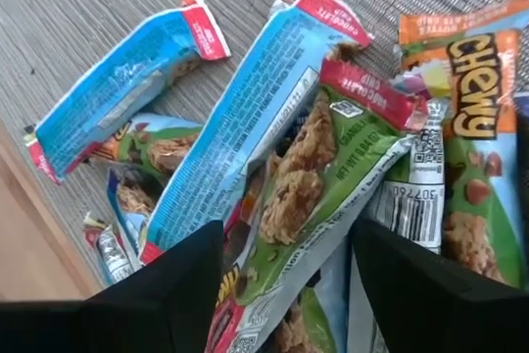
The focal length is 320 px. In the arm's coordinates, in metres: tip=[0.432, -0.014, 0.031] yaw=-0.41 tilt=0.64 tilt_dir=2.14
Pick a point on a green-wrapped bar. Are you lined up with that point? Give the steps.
Green-wrapped bar: at (303, 186)
Spot straight below the gripper: (290, 231)
Error right in the picture ≈ 0.006 m
Error up in the picture ≈ 0.016 m
Picture right, in the arm's axes = (cos(yaw), sin(yaw)) = (cos(-0.41), sin(-0.41)) = (0.917, -0.399)
Picture up, in the arm's axes = (-sin(yaw), cos(yaw)) = (0.399, 0.917)
Move = error right · picture right + error up · picture up = 0.006 · (0.917, -0.399) + 0.016 · (0.399, 0.917) = (0.012, 0.012) m
New position = tip + move = (0.432, -0.014) + (0.012, 0.012) = (0.444, -0.002) m
Distance to move = √(0.012² + 0.012²) = 0.017 m
Lined up (within 0.02 m)? 0.017 < 0.02, so yes
